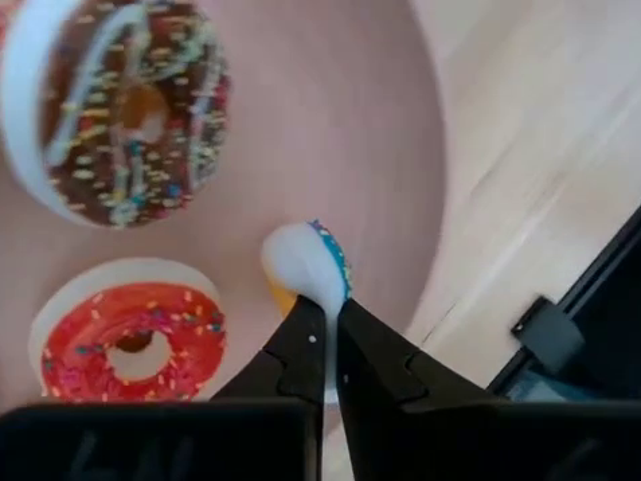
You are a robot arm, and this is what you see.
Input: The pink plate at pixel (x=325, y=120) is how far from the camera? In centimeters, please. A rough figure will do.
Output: 13 centimeters
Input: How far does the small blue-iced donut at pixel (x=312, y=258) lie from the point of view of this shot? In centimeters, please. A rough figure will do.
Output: 10 centimeters
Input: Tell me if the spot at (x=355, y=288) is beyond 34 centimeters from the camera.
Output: no
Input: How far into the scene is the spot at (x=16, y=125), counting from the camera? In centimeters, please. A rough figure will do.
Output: 7 centimeters
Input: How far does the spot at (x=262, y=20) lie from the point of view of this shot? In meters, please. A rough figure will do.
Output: 0.11 meters
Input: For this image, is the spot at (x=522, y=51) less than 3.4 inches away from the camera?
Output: no
